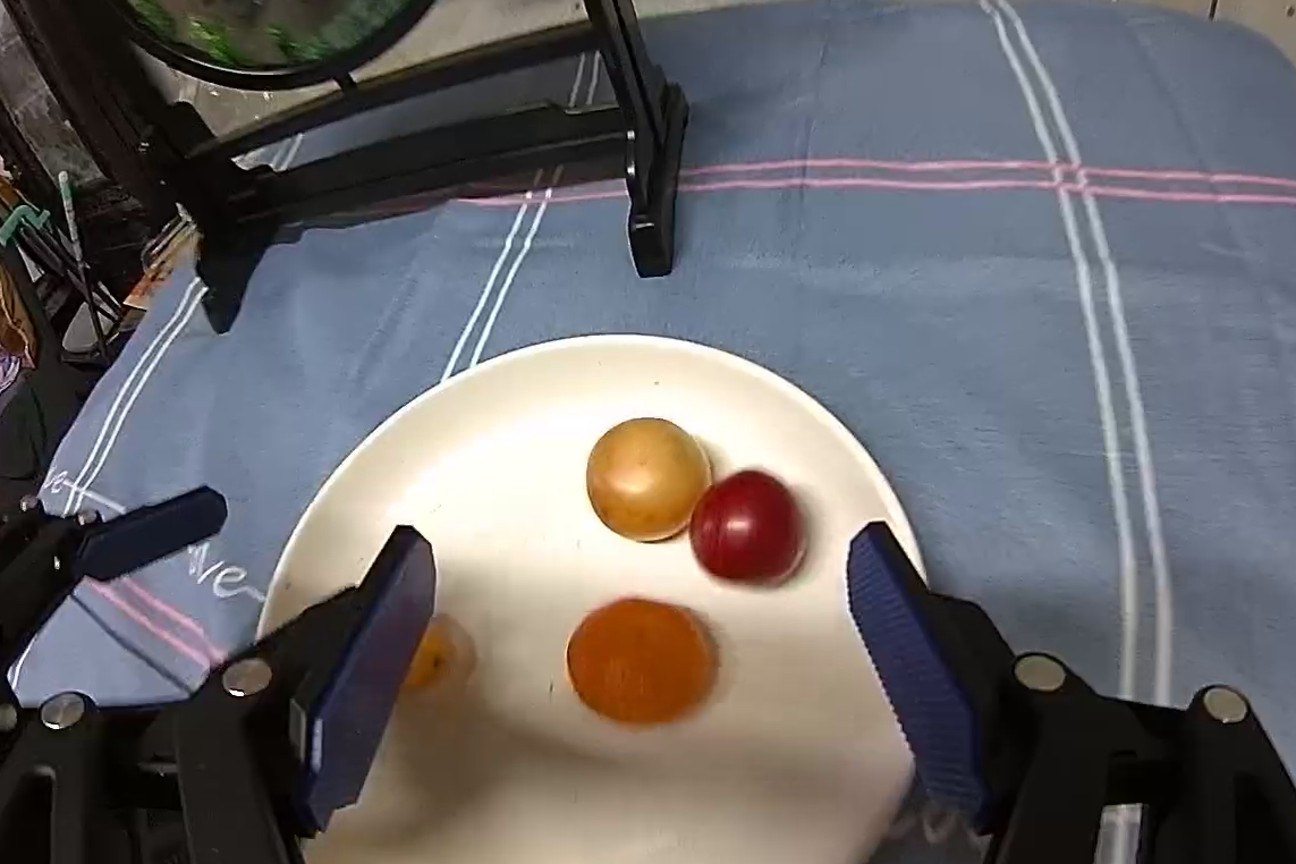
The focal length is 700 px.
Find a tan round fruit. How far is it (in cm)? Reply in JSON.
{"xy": [644, 472], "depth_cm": 24.4}
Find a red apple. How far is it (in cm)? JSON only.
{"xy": [745, 523], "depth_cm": 21.6}
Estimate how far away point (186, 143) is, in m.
0.416
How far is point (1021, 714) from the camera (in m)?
0.068
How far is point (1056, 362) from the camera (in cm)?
24.6
